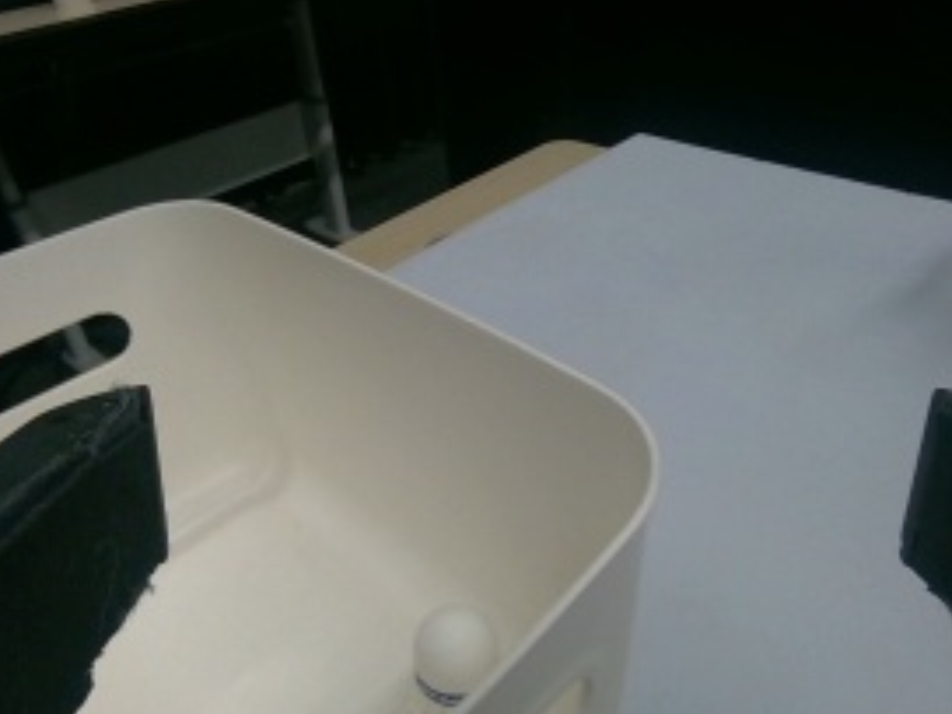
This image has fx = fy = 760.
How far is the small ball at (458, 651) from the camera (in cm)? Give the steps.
True span ≈ 2.4 cm
Edge pixels: (414, 651), (495, 651)
Span in pixels = 495 - 414 = 81 px
Distance from the camera = focal length × true span / span in pixels = 760 × 2.4 / 81 = 22.5 cm
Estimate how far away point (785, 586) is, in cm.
32.4
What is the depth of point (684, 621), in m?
0.315
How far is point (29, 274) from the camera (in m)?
0.298
